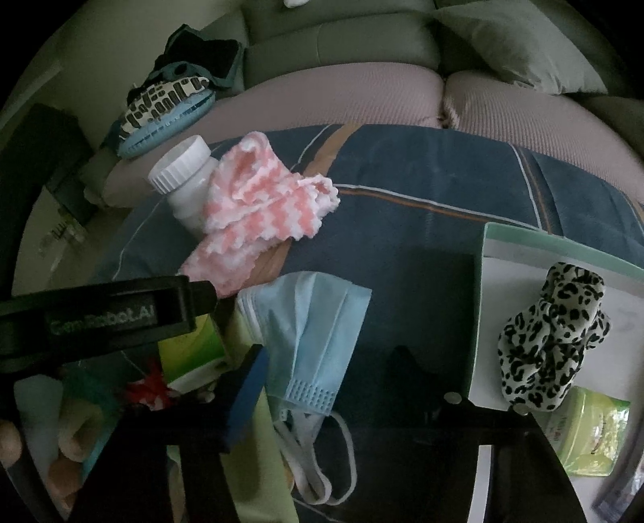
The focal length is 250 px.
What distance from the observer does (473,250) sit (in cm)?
14.2

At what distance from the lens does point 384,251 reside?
0.158 meters

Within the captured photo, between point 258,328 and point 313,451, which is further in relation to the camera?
point 258,328

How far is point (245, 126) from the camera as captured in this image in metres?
0.400

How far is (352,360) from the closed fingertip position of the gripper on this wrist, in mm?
14

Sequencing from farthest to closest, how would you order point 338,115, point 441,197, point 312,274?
point 338,115 → point 441,197 → point 312,274

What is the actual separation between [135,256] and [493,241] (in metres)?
0.360

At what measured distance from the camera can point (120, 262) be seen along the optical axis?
0.806 feet

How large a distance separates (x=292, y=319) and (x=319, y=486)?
92mm

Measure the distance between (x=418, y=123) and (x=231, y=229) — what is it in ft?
1.033

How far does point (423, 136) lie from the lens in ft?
0.721

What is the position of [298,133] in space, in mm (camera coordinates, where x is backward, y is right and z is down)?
(-287, -37, -201)

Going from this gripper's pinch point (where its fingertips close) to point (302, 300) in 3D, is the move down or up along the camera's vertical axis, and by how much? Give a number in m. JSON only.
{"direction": "up", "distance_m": 0.028}

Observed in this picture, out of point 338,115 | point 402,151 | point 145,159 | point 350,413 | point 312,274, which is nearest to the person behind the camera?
point 350,413

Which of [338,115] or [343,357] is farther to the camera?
[338,115]

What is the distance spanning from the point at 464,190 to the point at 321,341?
0.162 metres

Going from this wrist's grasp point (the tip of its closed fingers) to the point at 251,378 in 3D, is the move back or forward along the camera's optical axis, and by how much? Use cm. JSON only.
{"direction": "back", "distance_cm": 3.8}

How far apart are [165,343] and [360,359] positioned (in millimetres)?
127

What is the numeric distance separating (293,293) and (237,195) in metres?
0.067

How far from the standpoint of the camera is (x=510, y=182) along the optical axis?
162mm

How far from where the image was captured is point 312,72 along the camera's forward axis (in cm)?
55.2

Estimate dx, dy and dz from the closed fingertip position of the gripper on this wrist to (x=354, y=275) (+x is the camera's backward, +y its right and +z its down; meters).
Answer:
(-0.026, 0.017, -0.042)

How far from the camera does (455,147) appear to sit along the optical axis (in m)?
0.200

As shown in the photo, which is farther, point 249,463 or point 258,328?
point 258,328

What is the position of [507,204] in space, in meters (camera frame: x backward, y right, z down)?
(-0.151, 0.145, -0.064)

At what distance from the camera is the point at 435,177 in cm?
18.2

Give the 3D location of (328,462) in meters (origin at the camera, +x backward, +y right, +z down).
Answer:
(-0.104, 0.001, 0.092)
